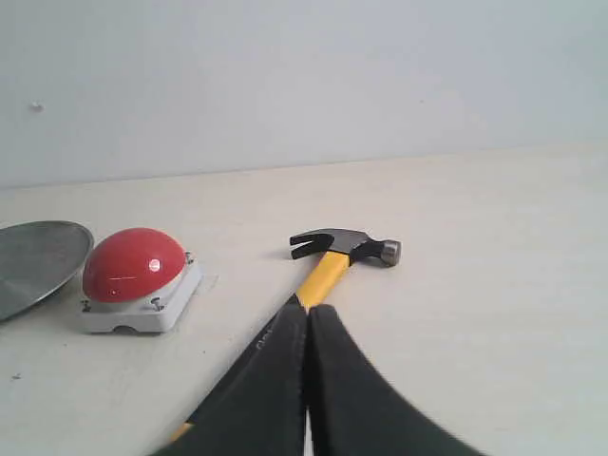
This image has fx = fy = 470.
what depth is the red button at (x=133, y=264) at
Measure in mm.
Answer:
Its depth is about 411 millimeters.
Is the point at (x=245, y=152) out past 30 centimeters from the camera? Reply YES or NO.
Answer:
YES
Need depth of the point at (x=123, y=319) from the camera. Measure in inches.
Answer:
15.9 inches from the camera.
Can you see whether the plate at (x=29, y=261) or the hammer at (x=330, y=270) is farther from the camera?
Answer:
The plate is deeper.
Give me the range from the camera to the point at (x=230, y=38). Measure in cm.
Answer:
Looks like 62.0 centimeters.
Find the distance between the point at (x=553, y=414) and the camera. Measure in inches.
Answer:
I'd estimate 12.1 inches.
